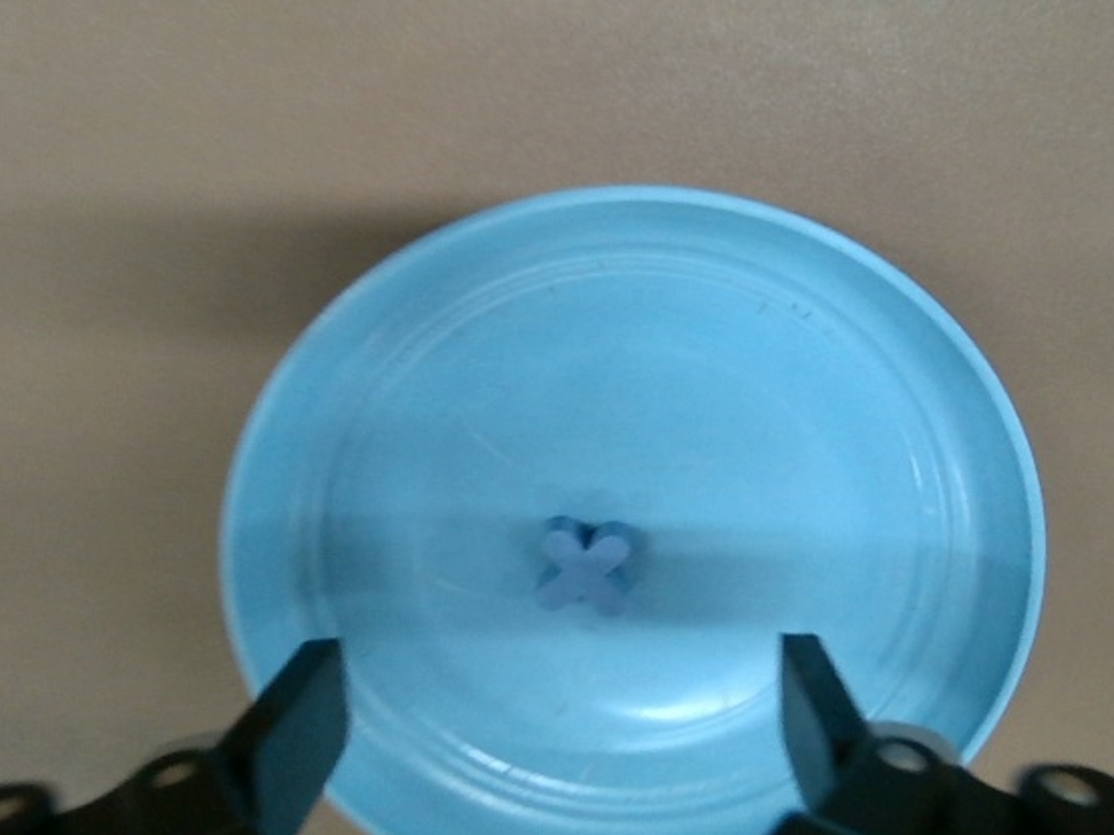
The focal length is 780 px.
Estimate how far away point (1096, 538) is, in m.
0.21
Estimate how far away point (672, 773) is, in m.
0.22
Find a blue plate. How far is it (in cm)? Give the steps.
Position in the image: (682, 365)
Opposite edges: (224, 520), (1042, 520)
Apparent size = 1042 - 224 = 818 px
True size: about 19.0 cm
Distance from the camera = focal length * true size / apparent size = 780 * 19.0 / 818 = 18.1 cm
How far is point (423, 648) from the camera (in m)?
0.21
